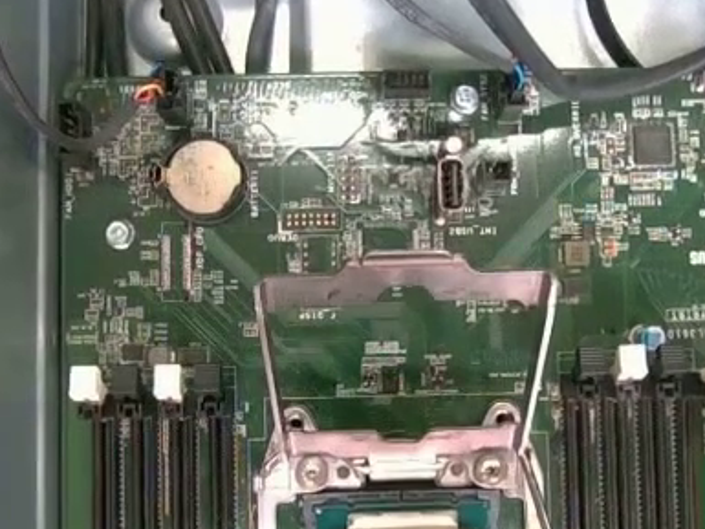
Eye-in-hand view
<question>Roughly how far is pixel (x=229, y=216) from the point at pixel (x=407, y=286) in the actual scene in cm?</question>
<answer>5.2 cm</answer>
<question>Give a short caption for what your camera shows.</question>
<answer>Inside a computer, with the CPU bracket raised</answer>
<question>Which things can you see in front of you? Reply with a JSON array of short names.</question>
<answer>["circuit board", "coin cell battery", "metal bracket", "memory slots", "cables", "screws", "USB port", "pin header"]</answer>
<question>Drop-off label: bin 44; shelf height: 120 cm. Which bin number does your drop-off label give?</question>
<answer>The drop-off label gives bin 44.</answer>
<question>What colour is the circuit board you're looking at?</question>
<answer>Green</answer>
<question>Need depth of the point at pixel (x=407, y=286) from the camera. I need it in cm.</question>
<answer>19.0 cm</answer>
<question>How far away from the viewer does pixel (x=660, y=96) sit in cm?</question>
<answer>20.3 cm</answer>
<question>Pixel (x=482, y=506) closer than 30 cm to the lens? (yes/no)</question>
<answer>yes</answer>
